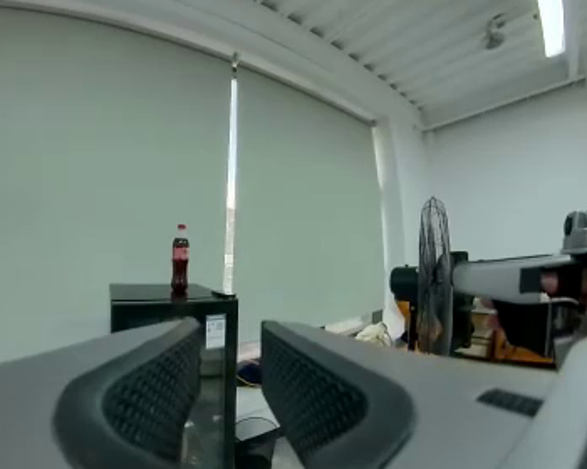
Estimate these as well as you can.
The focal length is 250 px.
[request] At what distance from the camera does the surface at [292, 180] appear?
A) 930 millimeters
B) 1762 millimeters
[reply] B)
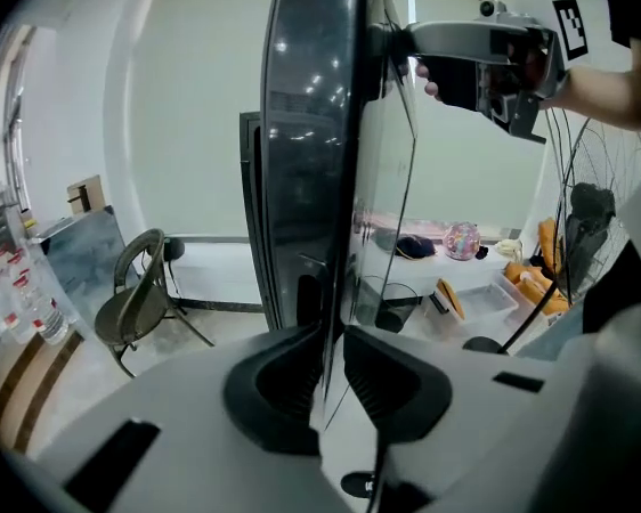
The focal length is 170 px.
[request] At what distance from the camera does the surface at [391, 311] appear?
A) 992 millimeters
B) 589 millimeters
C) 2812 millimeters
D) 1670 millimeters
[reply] A)
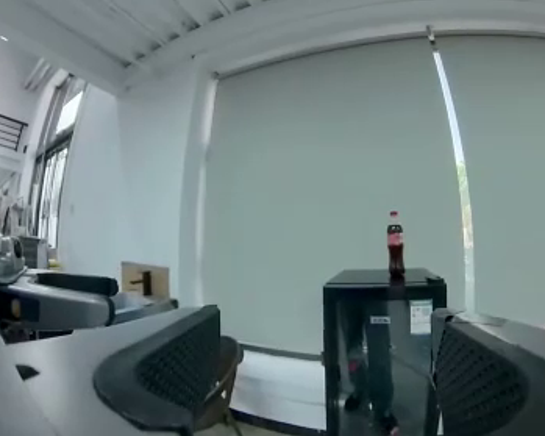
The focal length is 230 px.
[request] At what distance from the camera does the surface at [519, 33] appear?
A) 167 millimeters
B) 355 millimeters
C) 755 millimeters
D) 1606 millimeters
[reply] C)
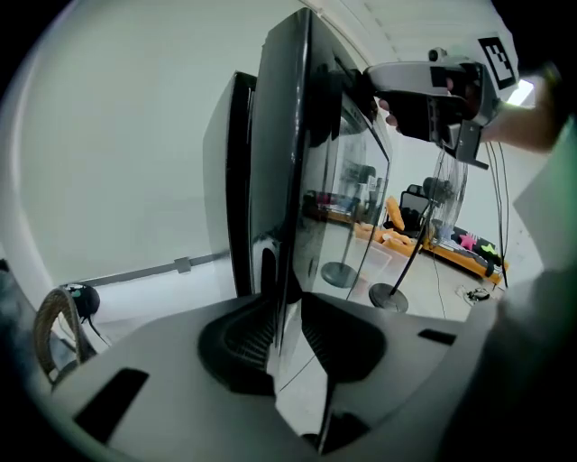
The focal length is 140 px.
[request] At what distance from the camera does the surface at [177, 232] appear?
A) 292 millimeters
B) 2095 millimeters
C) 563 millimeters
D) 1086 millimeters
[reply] C)
